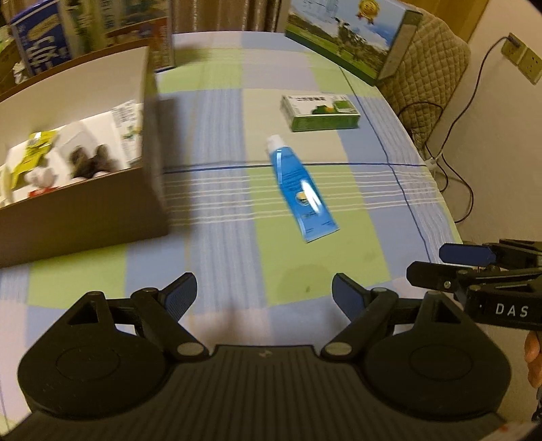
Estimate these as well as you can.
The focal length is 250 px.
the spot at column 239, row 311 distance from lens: 23.5 centimeters
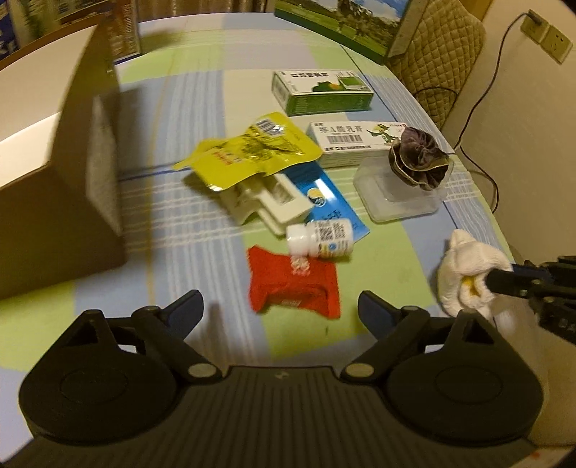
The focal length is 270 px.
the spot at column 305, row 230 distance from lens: 19.2 centimeters
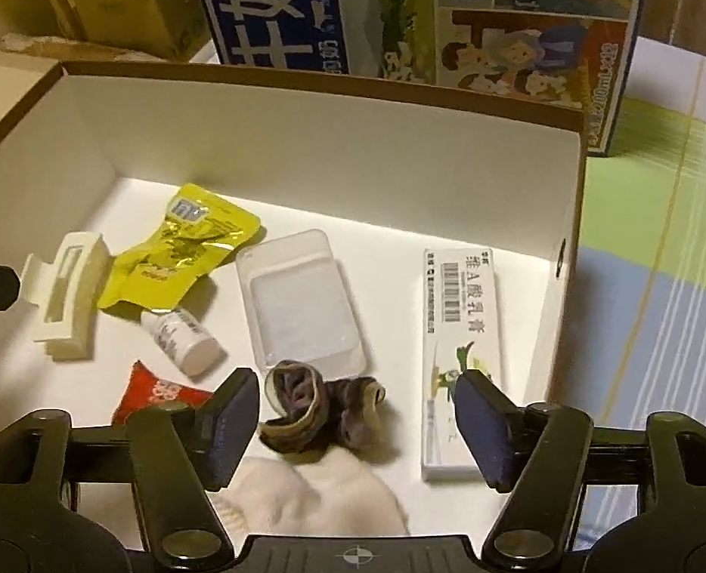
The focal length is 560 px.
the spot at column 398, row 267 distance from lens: 34.9 centimeters
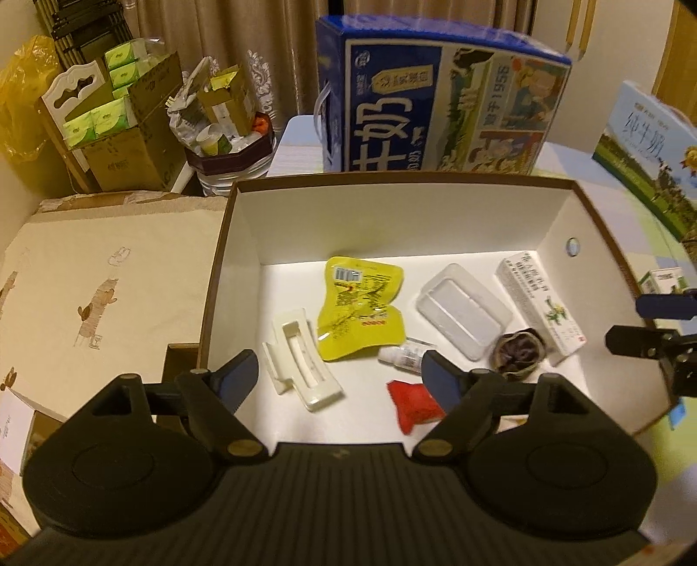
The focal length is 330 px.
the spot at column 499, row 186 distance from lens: 27.5 centimeters
